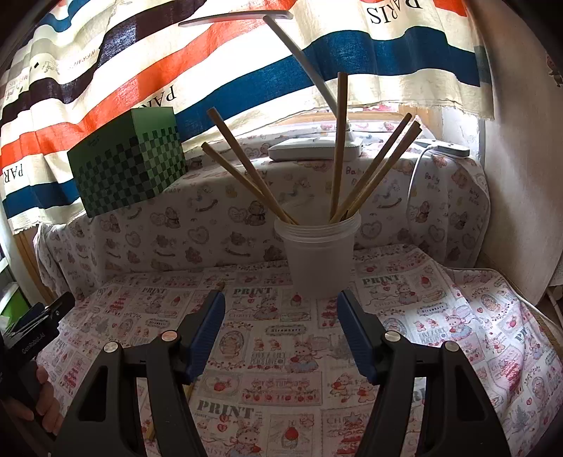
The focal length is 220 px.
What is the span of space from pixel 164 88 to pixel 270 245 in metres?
0.381

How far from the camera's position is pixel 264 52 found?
0.260 metres

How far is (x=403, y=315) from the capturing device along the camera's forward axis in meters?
0.205

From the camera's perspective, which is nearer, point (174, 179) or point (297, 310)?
point (297, 310)

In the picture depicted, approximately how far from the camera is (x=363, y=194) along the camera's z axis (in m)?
0.191

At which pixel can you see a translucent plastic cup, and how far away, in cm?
(320, 260), 22.2 cm

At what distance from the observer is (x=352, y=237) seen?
21.4 cm

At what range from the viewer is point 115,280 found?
0.339 meters

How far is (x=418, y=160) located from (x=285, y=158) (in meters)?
0.189

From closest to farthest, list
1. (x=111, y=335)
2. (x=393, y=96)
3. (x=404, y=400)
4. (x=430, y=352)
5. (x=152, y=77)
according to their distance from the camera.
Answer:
(x=404, y=400), (x=430, y=352), (x=111, y=335), (x=393, y=96), (x=152, y=77)

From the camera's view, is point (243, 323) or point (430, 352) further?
point (243, 323)

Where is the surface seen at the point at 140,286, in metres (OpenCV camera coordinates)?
(-0.253, 0.089, 0.323)

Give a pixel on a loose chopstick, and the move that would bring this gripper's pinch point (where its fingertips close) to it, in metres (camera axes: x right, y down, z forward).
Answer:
[190, 390], offset (-0.091, 0.115, 0.030)

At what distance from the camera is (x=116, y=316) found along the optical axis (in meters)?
0.255

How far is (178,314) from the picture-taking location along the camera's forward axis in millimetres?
259

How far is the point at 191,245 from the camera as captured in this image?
326mm

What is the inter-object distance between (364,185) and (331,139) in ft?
0.426

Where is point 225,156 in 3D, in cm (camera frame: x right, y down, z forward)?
(-10.0, -14.5, 36.1)

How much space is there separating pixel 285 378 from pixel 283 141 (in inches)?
13.84
